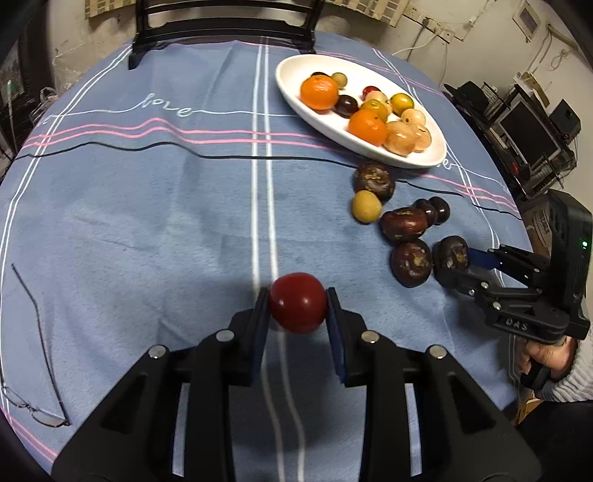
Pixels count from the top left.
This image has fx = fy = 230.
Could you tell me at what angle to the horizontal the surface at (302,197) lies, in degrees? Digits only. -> 0
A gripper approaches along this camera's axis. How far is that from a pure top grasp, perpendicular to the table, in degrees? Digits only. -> 29
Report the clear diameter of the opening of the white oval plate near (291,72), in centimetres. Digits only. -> 24.7
